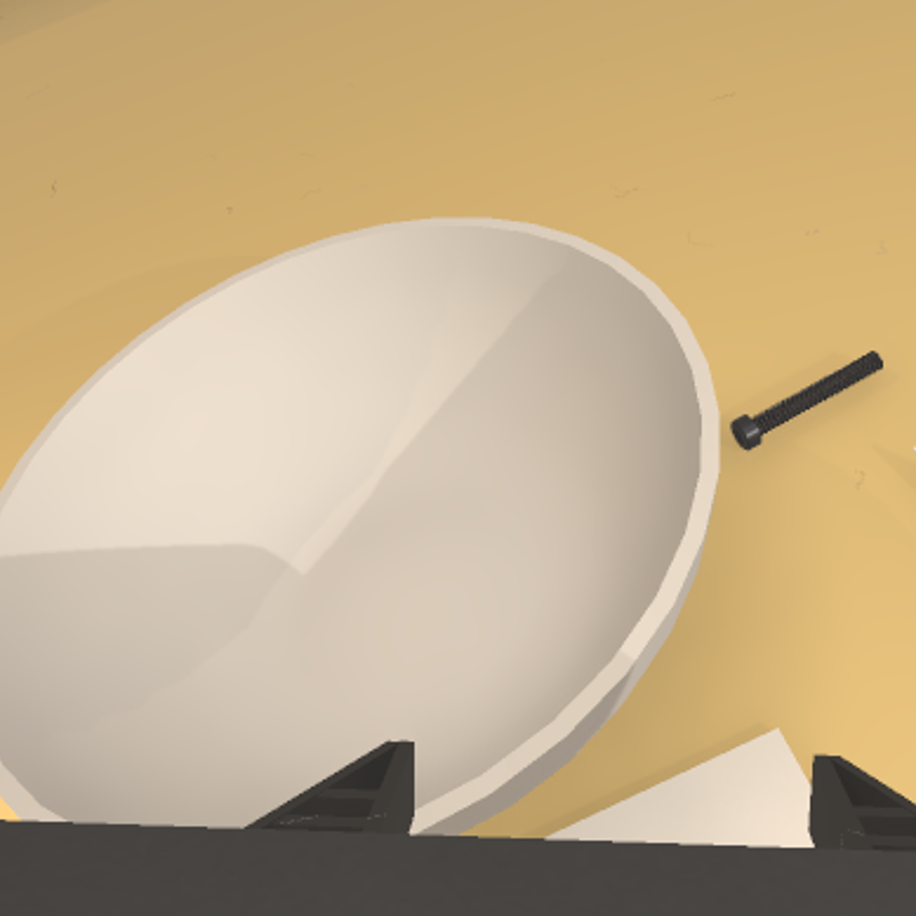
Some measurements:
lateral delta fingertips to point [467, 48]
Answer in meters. left by 0.053 metres
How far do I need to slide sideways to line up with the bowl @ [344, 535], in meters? left by 0.060 metres
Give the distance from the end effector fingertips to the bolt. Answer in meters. about 0.128 metres
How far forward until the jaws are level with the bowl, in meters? about 0.113 metres
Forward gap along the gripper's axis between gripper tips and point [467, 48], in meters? about 0.299 metres
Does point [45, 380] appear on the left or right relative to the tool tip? left
